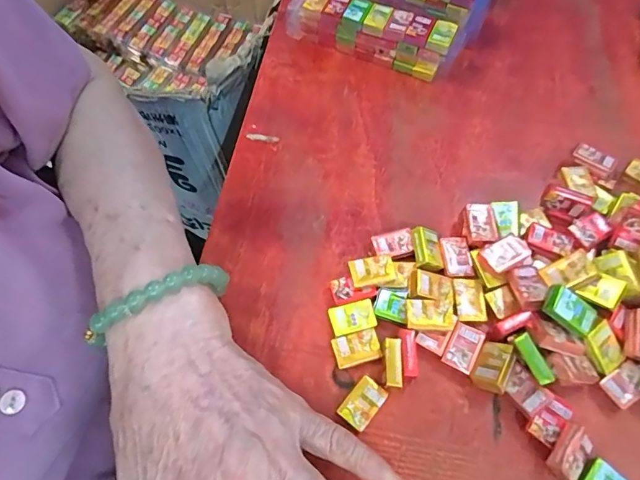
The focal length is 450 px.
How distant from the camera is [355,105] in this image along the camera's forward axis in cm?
34.0

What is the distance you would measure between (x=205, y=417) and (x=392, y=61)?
11.43 inches

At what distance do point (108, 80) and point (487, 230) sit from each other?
0.876ft

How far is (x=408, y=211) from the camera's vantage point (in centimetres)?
30.0

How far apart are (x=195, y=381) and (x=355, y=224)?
0.465 feet

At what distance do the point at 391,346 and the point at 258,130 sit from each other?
0.609ft

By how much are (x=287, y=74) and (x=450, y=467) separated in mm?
294

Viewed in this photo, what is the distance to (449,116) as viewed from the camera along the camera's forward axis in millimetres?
339

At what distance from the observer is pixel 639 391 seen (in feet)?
0.79

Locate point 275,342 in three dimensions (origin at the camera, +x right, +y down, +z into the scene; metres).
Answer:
(-0.026, 0.059, 0.262)

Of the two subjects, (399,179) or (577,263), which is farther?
(399,179)

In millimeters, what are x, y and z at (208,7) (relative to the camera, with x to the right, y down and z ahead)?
(-205, -426, 793)

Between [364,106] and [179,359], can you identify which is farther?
[364,106]

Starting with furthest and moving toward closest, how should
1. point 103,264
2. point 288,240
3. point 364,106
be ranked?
point 364,106
point 288,240
point 103,264

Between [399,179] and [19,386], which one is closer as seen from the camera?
[19,386]

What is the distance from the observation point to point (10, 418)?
0.805 feet

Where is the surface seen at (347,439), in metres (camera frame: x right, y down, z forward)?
(0.013, 0.097, 0.224)

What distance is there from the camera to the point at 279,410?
0.22 m

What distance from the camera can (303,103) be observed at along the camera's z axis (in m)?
0.34

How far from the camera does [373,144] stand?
326mm

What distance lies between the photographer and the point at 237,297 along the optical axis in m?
0.28

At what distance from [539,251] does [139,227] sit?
23.2cm

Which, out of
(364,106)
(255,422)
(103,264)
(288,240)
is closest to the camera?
(255,422)
